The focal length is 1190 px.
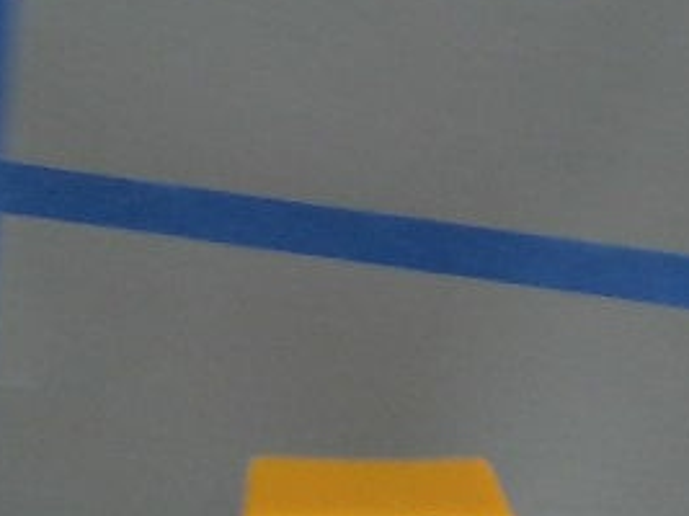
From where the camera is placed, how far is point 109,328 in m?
0.22

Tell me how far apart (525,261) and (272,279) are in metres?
0.05

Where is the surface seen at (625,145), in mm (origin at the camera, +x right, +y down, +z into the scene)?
(50, -20, 217)

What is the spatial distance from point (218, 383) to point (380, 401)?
0.03 metres

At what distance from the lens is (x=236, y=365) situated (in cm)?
22.3

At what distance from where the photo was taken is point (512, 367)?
8.79 inches

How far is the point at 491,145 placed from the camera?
21.7 cm

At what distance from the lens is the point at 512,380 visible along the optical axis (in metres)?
0.22

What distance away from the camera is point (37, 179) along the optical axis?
21.7 cm

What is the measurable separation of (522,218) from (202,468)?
2.95 inches

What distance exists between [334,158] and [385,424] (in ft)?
0.16

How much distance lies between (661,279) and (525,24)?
0.05m

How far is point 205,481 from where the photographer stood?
226 mm

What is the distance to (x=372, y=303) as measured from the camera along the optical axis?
0.726 ft

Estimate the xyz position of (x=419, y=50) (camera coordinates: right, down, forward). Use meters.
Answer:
(0.014, -0.038, 0.214)

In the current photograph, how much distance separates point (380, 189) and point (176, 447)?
61 millimetres

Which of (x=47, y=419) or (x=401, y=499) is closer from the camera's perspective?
(x=401, y=499)

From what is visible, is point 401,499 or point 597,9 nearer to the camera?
point 401,499

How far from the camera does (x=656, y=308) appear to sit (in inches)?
8.72

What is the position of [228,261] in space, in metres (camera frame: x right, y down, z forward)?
(-0.021, 0.001, 0.220)
